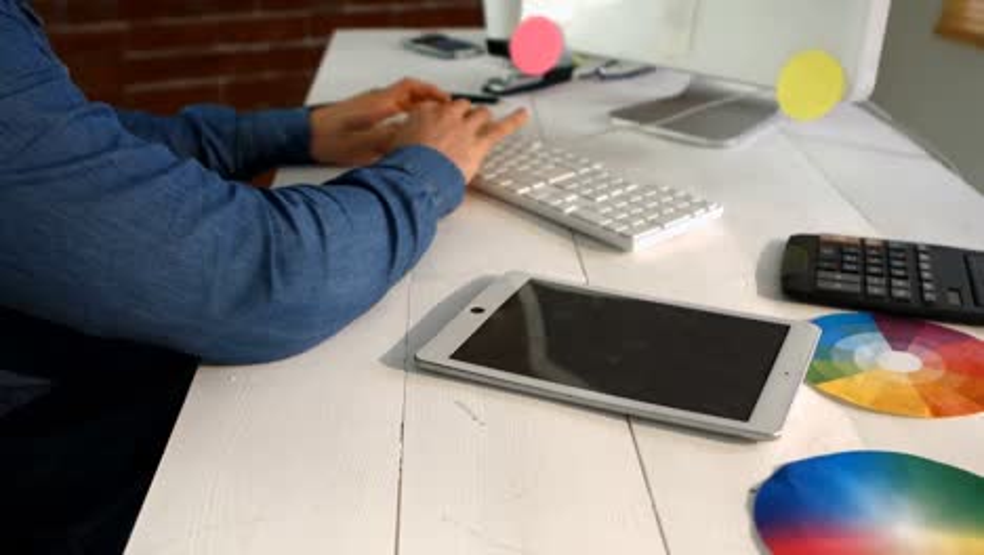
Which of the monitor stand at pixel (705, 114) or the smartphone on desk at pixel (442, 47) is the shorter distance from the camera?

monitor stand

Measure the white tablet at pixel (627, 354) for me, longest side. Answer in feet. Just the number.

0.8

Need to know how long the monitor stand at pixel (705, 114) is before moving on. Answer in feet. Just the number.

0.6

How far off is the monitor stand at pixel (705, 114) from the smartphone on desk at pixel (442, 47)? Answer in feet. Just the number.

1.6

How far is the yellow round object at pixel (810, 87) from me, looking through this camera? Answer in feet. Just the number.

4.4

